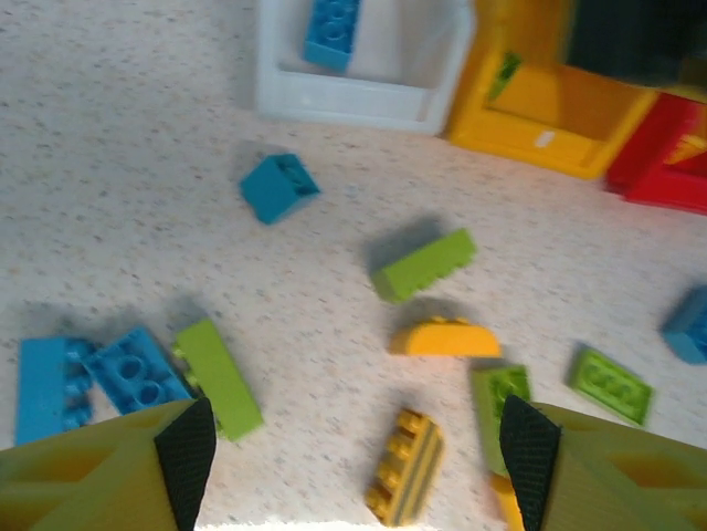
Suppose a tracker confused the two and placed the green brick seen at (200, 345) at the blue brick seen at (52, 378)'s location. In the image, is its error toward the right or left? left
Of the right or left border of the picture, which does the green brick seen at (200, 345) sit away from? right
